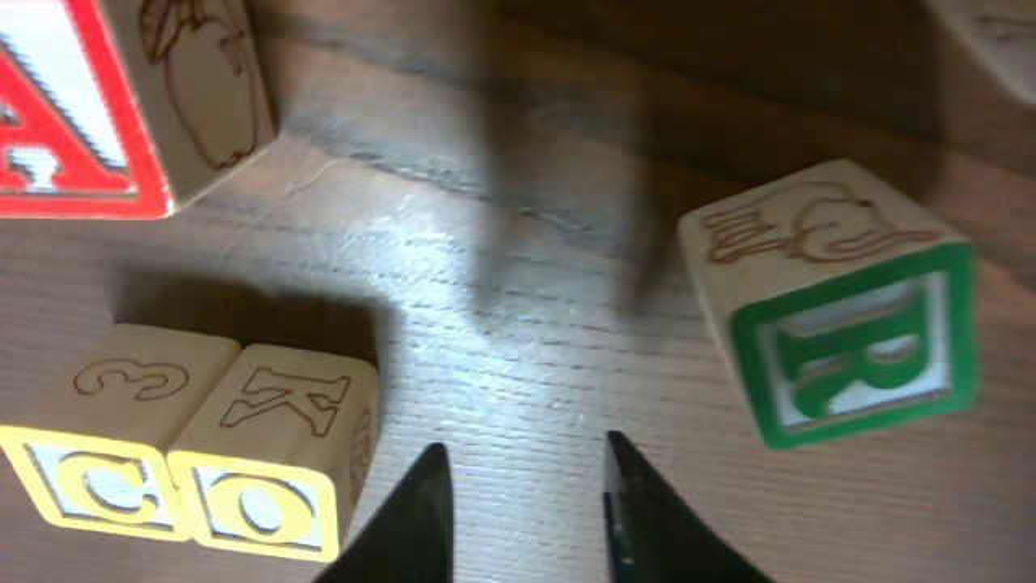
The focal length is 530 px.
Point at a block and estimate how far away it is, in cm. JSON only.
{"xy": [832, 268], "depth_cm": 6.8}
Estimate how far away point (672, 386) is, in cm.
11.6
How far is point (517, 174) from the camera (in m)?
0.092
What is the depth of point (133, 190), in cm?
6.5
